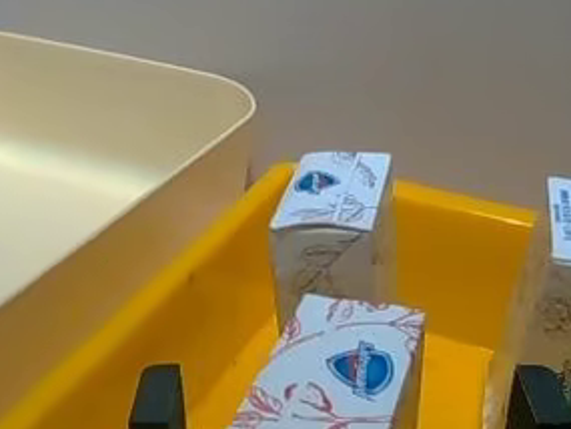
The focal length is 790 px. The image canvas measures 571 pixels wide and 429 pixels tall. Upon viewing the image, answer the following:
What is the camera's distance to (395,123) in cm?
41.8

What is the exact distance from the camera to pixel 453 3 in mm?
378

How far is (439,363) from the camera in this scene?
0.353 metres

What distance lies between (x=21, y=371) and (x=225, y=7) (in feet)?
0.786

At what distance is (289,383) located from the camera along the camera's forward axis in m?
0.187

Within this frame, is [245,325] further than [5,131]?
No

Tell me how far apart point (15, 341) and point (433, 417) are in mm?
169

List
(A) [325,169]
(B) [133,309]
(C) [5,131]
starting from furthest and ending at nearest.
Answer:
(C) [5,131] → (A) [325,169] → (B) [133,309]

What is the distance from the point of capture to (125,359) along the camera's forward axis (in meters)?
0.254

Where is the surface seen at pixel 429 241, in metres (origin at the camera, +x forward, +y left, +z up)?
(0.353, -0.065, -0.012)

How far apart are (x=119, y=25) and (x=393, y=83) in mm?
169

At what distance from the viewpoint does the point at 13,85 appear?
50.4 centimetres

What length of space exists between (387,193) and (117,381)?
115 mm

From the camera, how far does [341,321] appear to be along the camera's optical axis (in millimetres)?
208

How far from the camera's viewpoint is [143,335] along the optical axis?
26.2 cm

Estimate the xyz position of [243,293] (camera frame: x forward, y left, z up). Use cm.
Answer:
(33.4, 1.8, -3.4)

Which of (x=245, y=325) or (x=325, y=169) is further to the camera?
(x=245, y=325)

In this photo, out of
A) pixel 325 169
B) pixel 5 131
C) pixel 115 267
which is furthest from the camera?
pixel 5 131

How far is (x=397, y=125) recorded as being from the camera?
1.372ft

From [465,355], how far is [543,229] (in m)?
0.105

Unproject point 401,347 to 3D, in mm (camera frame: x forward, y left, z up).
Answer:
(198, -29, -34)

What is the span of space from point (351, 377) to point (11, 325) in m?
0.126

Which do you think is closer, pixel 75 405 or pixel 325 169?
pixel 75 405
